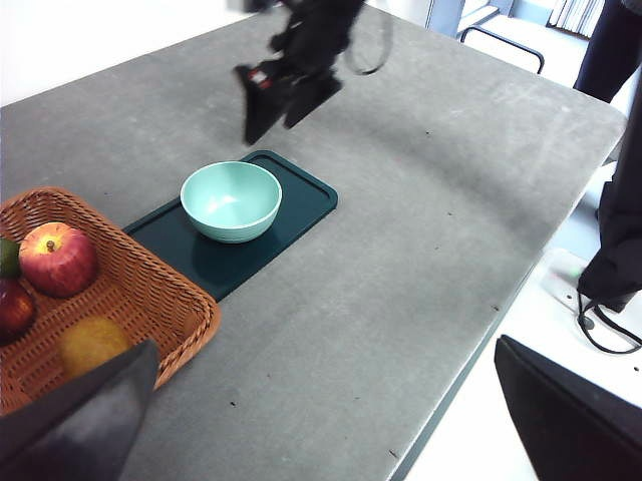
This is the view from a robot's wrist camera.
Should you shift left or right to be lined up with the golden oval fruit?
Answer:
left
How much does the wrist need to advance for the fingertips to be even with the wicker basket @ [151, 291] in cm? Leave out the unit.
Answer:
32.4
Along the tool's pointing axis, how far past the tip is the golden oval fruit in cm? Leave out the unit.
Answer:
24.7
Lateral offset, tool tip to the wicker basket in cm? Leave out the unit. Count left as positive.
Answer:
+18.6
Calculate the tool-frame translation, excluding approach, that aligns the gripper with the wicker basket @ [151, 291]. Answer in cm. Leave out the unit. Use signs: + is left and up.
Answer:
[+18.6, -14.5]
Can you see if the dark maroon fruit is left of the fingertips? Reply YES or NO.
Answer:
YES
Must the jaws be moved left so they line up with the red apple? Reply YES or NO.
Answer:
YES
